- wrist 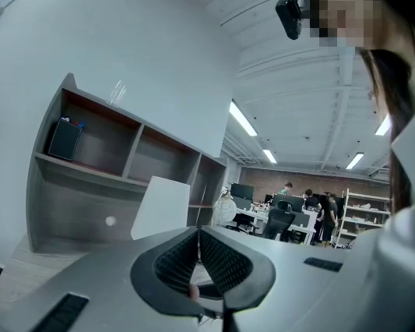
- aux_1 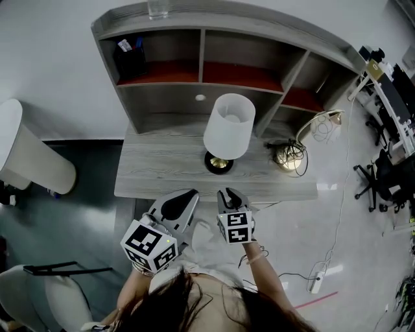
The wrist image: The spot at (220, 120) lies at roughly 0.90 m from the camera.
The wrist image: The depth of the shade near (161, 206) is 0.25 m.
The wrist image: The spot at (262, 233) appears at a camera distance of 1.57 m.
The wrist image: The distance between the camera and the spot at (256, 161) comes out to 4.74 m.
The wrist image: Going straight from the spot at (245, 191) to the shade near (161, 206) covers 2.74 m.
